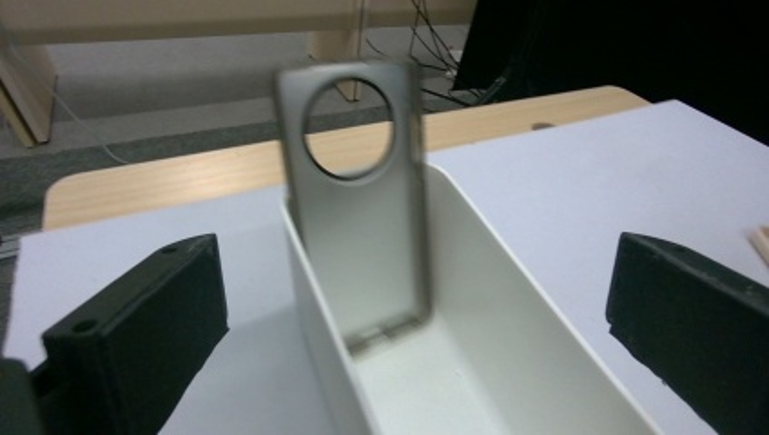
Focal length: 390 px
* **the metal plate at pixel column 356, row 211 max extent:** 16 centimetres
